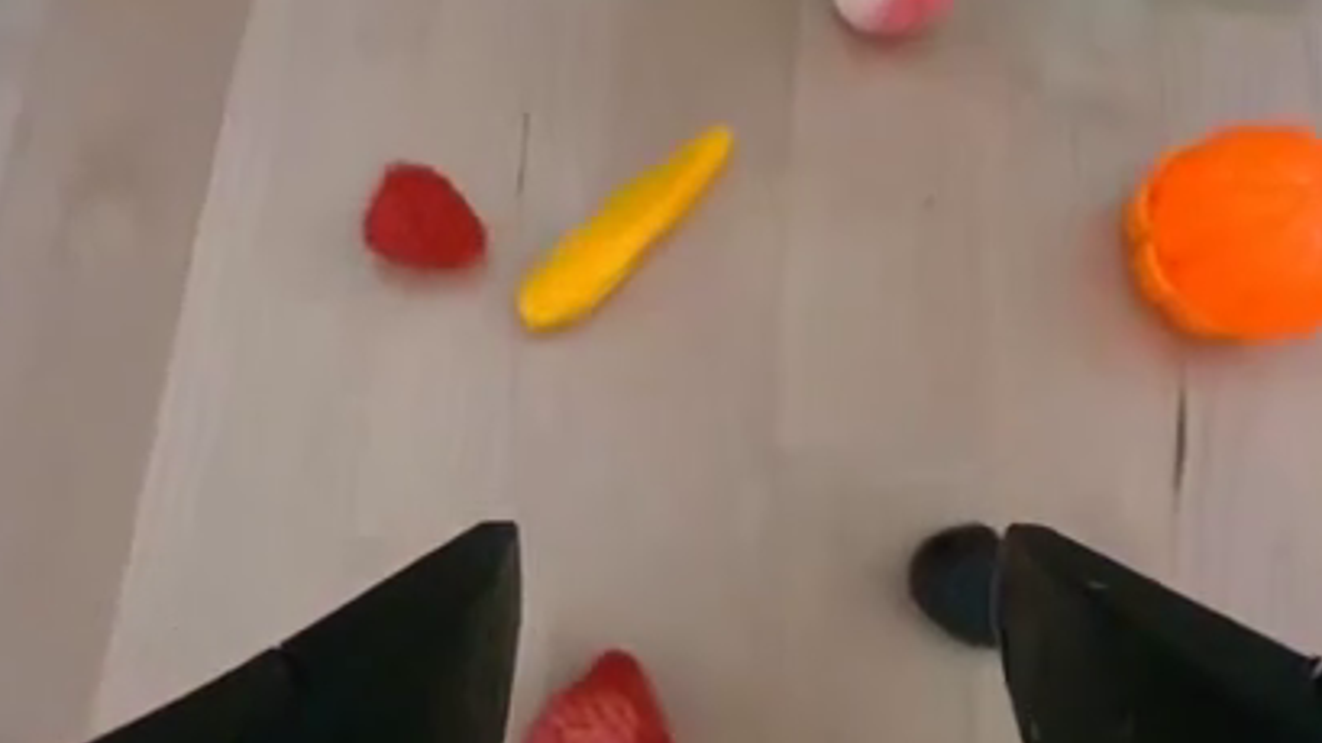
**Question:** Quick check: the red strawberry located at (425,234) wider than 0.014 meters? Yes or no?
**Answer:** Yes

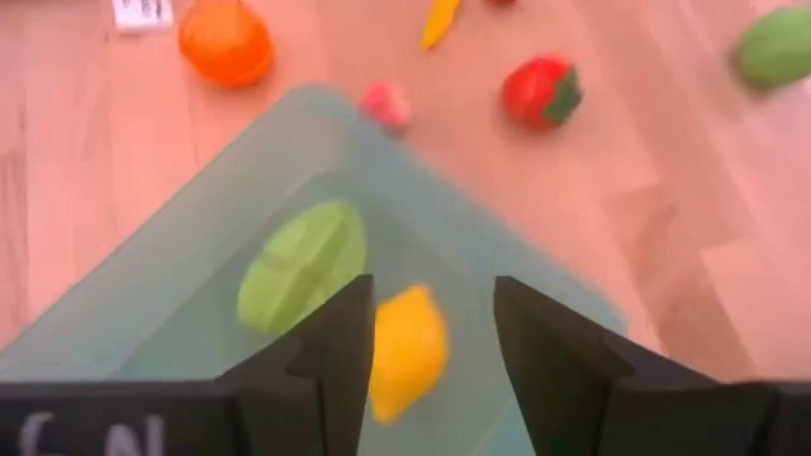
**Question:** Quick check: the red fruit located at (541,96) wider than 0.075 meters? Yes or no?
**Answer:** No

